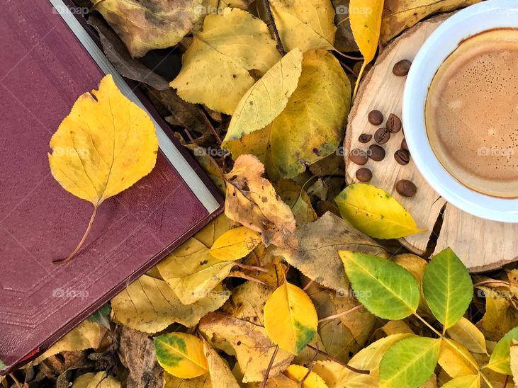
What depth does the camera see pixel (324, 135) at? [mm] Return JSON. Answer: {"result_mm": 404}
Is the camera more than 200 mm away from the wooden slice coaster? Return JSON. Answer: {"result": true}
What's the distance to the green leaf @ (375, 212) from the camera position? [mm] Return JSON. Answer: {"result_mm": 394}
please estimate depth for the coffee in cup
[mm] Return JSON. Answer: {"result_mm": 389}
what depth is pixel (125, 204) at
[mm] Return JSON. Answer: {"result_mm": 393}
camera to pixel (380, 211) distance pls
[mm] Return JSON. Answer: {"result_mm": 393}
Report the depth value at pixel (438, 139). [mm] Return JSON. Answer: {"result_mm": 390}
